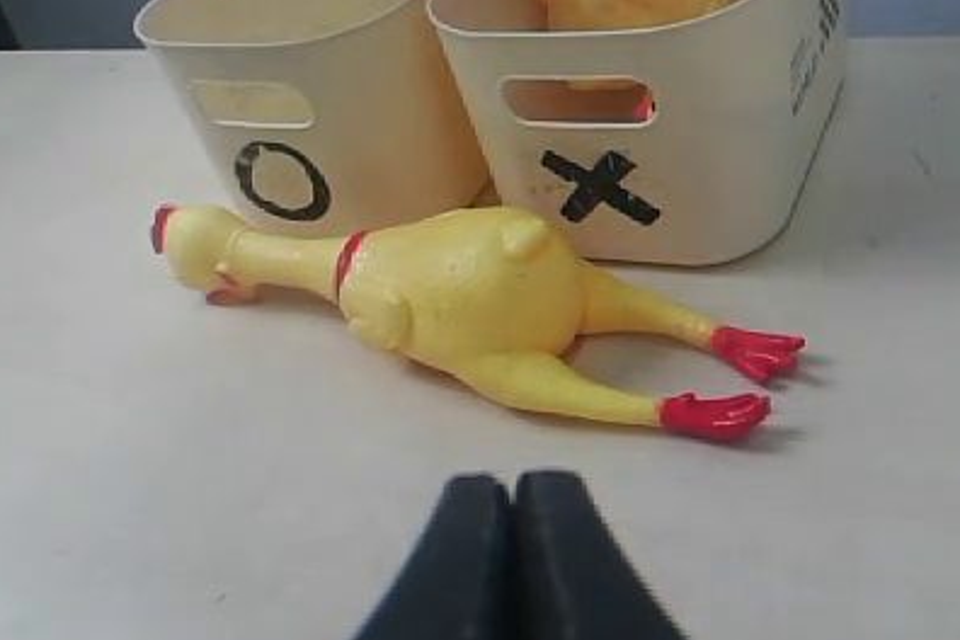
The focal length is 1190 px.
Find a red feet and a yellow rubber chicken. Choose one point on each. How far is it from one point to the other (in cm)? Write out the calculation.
Red feet: pixel (728, 418), depth ≈ 49.7 cm
Yellow rubber chicken: pixel (481, 292), depth ≈ 54.0 cm
Offset across the image ≈ 11.6 cm
Depth offset = 54.0 − 49.7 = 4.3 cm
Distance = √(offset across the image² + depth offset²) = √(11.6² + 4.3²) = 12.4 cm
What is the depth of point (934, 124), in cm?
66.0
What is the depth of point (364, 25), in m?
0.59
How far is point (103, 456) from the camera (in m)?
0.60
